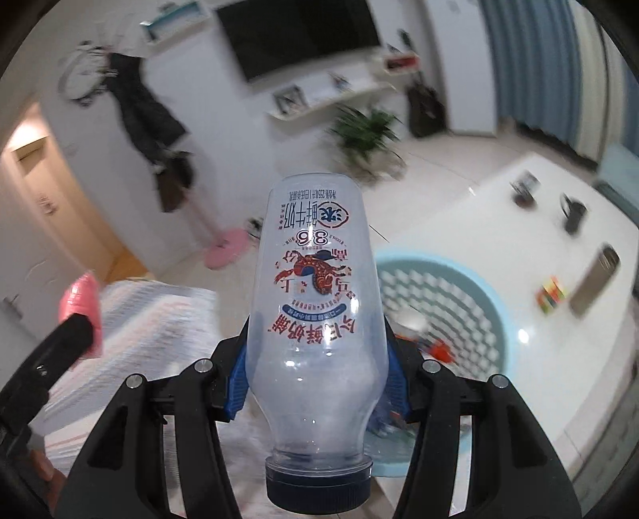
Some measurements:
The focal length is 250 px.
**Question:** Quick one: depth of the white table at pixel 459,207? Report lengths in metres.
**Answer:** 0.676 m

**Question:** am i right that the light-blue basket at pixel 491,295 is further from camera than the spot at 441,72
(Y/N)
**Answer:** N

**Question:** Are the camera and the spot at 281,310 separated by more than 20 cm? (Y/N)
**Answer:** N

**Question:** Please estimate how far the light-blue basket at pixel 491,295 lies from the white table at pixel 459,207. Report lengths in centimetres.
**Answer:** 54.9 cm

